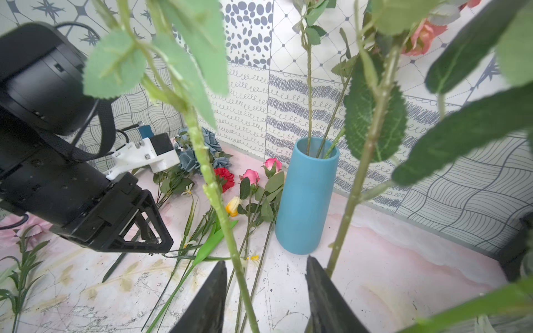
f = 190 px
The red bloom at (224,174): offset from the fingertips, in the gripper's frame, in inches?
Left: 4.1 inches, down: 6.1 inches and forward: 14.1 inches.
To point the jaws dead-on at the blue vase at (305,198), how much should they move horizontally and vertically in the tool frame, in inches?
Right: 2.6 inches and down: 3.7 inches.
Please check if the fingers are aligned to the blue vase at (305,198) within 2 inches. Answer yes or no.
No.
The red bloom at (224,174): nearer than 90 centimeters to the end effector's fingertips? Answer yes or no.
Yes.
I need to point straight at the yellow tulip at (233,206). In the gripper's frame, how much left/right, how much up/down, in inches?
Left: 2.8 inches and down: 7.3 inches.
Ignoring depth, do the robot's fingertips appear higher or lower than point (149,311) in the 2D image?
Higher.
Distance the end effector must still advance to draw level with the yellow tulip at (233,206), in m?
0.277 meters.
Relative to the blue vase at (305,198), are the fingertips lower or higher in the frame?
Lower.
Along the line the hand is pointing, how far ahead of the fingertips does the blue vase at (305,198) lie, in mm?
184 millimeters.
